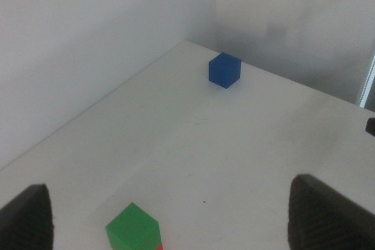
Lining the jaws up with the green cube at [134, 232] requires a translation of 0.037m left and 0.261m down.
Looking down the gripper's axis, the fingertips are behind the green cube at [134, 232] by 0.308m.
